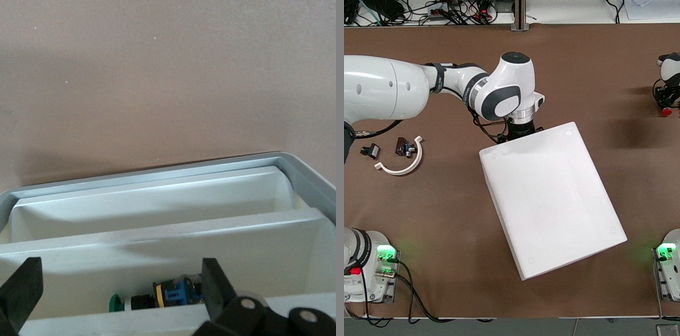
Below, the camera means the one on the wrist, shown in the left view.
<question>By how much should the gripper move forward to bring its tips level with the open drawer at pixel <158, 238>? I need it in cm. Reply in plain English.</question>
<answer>Along the gripper's pointing direction, the open drawer at pixel <158, 238> lies ahead of the fingertips by 2.8 centimeters.</answer>
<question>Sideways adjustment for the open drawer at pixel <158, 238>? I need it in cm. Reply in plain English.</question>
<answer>Laterally, the open drawer at pixel <158, 238> lies away from the gripper tips by 2.4 centimeters right.</answer>
